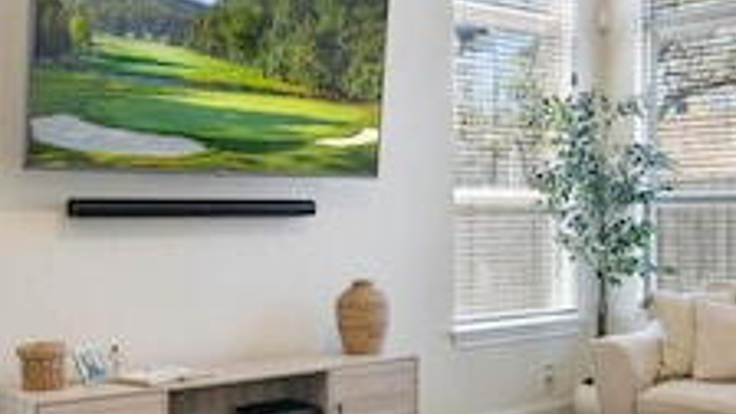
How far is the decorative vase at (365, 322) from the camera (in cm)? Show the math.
Opposite edges: (361, 278), (361, 356)
Actual size ≈ 33.5 cm
Apparent size = 356 − 278 = 78 px
Focal length ≈ 1060 px
Distance from the camera = focal length × actual size ÷ apparent size = 1060 × 33.5 ÷ 78 = 455.3 cm
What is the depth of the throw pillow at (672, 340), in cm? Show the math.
Opposite edges: (671, 291), (673, 378)
Actual size ≈ 37.4 cm
Apparent size = √((673 − 671)² + (378 − 291)²) = 87 px
Distance from the camera = focal length × actual size ÷ apparent size = 1060 × 37.4 ÷ 87 = 455.7 cm
